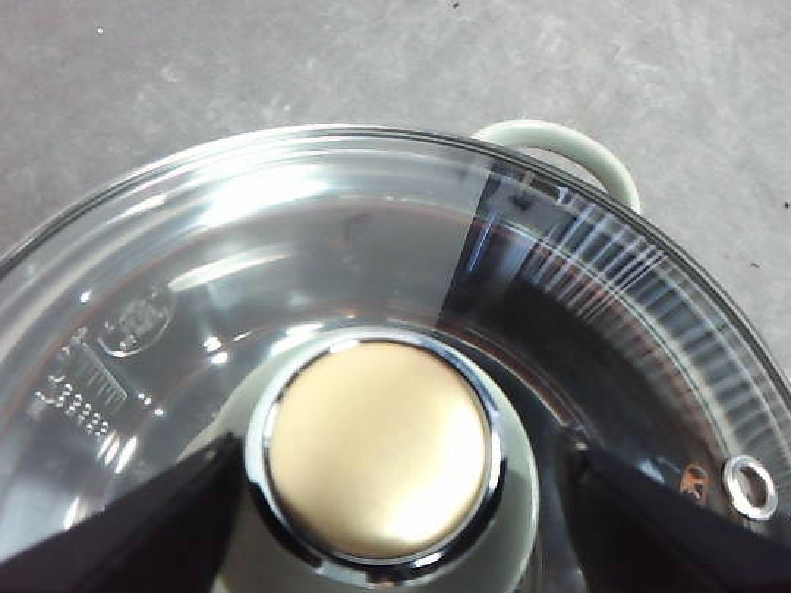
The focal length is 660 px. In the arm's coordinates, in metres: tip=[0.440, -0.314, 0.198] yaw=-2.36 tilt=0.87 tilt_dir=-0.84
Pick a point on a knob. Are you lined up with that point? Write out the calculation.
Knob: at (380, 451)
Going straight down, the gripper lands at: (397, 452)
Offset right in the image: about -0.004 m
Offset up in the image: about -0.004 m
Image right, in the arm's axes = (cos(yaw), sin(yaw)) = (cos(-2.36), sin(-2.36)) = (-0.710, -0.704)
Image up, in the arm's axes = (-sin(yaw), cos(yaw)) = (0.704, -0.710)
Move = offset right * image right + offset up * image up = -0.004 * (-0.710, -0.704) + (-0.004) * (0.704, -0.710) = (0.000, 0.006) m
Target = tip + move = (0.440, -0.314) + (0.000, 0.006) = (0.440, -0.308) m
Distance to move = sqrt(0.000^2 + 0.006^2) = 0.006 m
Lined up (within 0.02 m)? 0.006 < 0.02, so yes
